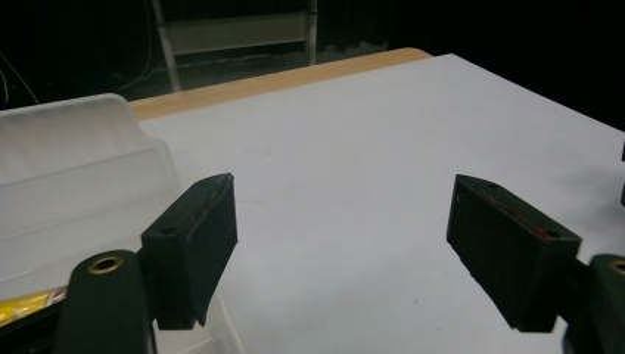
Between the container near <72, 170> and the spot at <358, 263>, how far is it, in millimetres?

216 millimetres

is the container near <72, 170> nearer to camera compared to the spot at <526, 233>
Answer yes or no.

no

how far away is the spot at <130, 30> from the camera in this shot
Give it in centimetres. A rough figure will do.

143 centimetres

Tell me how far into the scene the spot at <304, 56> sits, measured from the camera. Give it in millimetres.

1885 millimetres

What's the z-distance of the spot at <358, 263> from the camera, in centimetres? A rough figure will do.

25 centimetres

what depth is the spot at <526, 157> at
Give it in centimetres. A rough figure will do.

36 centimetres

